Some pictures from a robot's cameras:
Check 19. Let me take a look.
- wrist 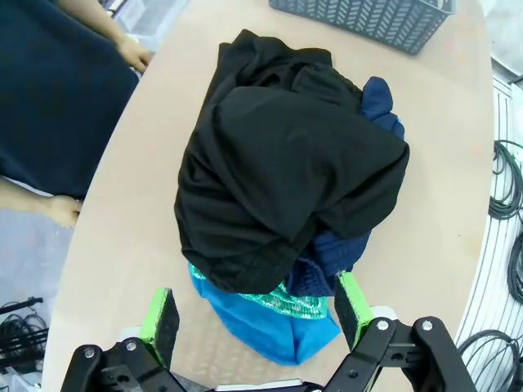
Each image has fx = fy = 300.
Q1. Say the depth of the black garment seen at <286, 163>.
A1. 0.223 meters.

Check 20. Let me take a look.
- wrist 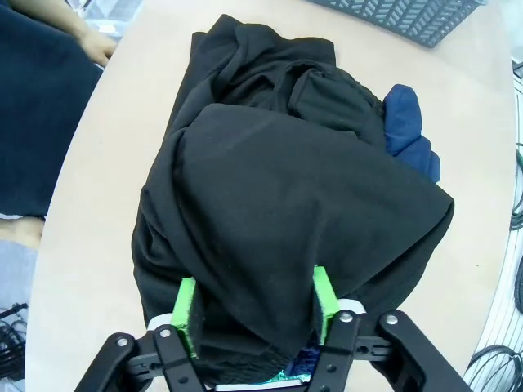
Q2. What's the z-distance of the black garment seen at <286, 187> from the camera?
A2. 0.143 meters.

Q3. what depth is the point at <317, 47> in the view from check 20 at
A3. 0.312 meters.

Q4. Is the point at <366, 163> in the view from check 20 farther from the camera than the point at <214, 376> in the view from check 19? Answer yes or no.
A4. No.

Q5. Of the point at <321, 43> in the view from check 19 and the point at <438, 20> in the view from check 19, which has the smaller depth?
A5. The point at <438, 20> in the view from check 19.

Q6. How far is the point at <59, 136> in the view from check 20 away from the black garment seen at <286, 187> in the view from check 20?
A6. 0.431 meters.

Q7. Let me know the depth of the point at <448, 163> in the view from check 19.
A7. 0.387 meters.

